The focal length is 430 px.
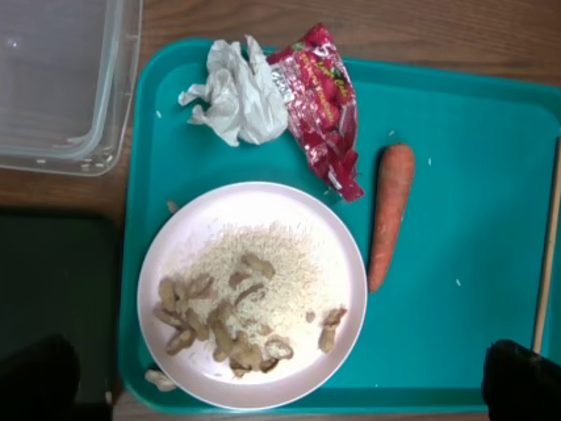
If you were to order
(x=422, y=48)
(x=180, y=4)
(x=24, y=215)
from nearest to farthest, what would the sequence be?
(x=24, y=215), (x=180, y=4), (x=422, y=48)

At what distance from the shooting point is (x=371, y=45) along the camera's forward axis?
1.253 feet

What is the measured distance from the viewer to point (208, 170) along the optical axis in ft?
1.174

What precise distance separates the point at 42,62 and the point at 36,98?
0.095 feet

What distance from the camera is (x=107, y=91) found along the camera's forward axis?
248 millimetres

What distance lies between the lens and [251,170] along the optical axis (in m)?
0.363

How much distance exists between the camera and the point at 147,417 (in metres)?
0.357

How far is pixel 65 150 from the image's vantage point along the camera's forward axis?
0.817 ft

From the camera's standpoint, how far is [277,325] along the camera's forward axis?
36.1 cm

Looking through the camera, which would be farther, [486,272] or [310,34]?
[486,272]

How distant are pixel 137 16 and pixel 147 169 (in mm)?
125

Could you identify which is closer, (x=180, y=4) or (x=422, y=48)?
(x=180, y=4)

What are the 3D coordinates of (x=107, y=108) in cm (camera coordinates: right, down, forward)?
(-10.3, -6.0, 25.2)

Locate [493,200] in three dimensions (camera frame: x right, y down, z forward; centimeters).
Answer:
(20.1, -0.9, 40.0)

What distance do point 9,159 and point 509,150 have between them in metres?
0.433

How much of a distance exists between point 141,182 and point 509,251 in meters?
0.341

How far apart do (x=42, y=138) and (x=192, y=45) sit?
0.141m

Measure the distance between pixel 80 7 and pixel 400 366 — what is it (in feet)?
1.346

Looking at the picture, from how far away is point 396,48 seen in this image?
0.385m

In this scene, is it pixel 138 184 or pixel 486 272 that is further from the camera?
pixel 486 272

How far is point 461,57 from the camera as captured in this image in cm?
39.6

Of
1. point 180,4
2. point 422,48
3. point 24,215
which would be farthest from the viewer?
point 422,48

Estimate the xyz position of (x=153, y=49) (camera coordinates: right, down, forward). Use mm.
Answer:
(-106, -133, 352)
